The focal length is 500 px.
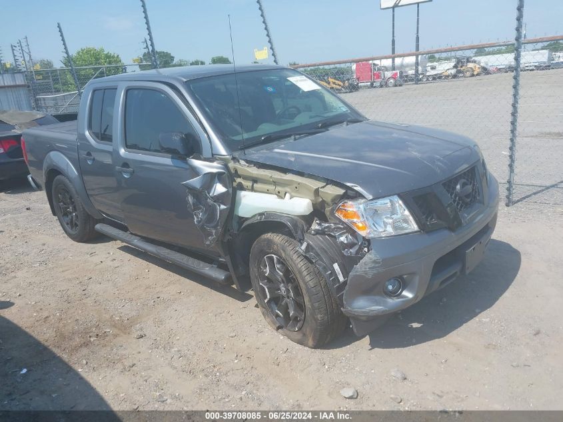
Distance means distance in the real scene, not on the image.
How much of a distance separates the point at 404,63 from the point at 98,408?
67.8 feet

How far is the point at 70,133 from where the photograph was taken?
578 cm

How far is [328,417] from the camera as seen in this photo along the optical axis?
114 inches

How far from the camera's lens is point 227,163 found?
3.76 metres

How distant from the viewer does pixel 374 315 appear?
310 centimetres

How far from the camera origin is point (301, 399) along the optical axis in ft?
10.0

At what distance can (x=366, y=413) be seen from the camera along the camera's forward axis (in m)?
2.89

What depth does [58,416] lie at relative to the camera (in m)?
3.10

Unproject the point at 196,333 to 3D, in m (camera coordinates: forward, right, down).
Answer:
(3.93, -0.67, 0.97)

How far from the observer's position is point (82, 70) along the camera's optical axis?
15109 millimetres

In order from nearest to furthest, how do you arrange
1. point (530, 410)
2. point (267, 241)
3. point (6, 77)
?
point (530, 410) < point (267, 241) < point (6, 77)

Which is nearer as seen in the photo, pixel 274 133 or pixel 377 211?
pixel 377 211

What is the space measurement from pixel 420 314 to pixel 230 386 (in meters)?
1.56

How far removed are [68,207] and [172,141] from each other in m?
3.08

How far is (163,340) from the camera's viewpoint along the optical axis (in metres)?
3.90

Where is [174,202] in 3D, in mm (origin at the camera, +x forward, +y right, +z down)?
(4168, -901, -73)

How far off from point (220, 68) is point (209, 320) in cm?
232

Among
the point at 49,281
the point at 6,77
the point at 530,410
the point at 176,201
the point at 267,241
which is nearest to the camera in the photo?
the point at 530,410

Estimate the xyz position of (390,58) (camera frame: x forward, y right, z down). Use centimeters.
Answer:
(736, 161, -226)

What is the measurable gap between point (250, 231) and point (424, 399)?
1.66m

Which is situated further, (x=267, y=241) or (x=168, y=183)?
(x=168, y=183)

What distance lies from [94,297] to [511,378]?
12.0 ft

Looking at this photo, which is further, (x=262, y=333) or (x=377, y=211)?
(x=262, y=333)
